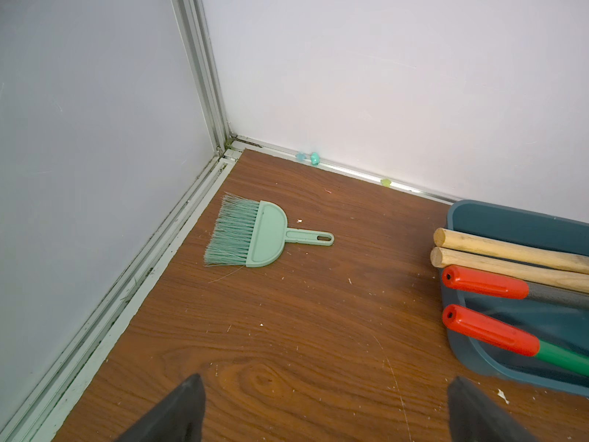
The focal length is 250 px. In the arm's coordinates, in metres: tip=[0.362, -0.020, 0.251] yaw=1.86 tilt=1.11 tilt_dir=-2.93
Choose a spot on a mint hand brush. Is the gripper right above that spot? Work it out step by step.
Mint hand brush: at (260, 237)
Spot straight below the gripper: (292, 418)
Error right in the picture ≈ -0.067 m
Error up in the picture ≈ 0.222 m
Picture right, in the arm's axes = (cos(yaw), sin(yaw)) = (cos(1.86), sin(1.86)) = (-0.285, 0.958)
Picture up, in the arm's axes = (-sin(yaw), cos(yaw)) = (-0.958, -0.285)
Move = error right × picture right + error up × picture up = -0.067 × (-0.285, 0.958) + 0.222 × (-0.958, -0.285) = (-0.194, -0.127) m
New position = tip + move = (0.362, -0.020) + (-0.194, -0.127) = (0.168, -0.147) m
Length of the move = √((-0.194)² + (-0.127)²) = 0.232 m
Lined up (within 0.02 m)? 0.232 ≥ 0.02, so no
